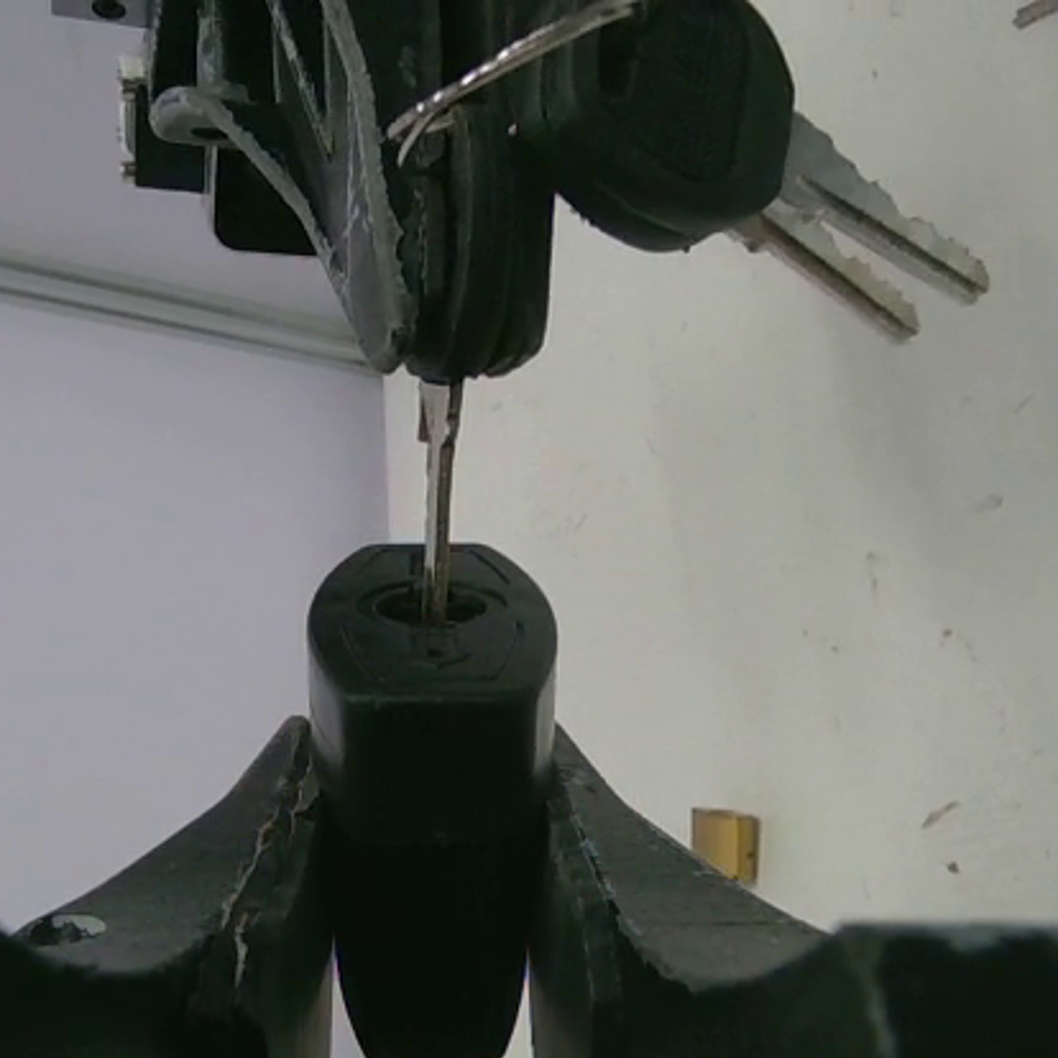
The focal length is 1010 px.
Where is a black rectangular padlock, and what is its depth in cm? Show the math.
Location: (433, 716)
Opposite edges: (323, 805), (543, 805)
Size in the image = 543 - 323 = 220 px
Real size ~ 2.4 cm
Distance from the camera = focal length * real size / size in the image = 1010 * 2.4 / 220 = 11.0 cm
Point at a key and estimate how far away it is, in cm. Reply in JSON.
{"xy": [826, 198], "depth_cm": 11.7}
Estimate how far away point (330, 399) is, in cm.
88.4
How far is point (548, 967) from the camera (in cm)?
9.7
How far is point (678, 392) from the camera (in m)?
0.464
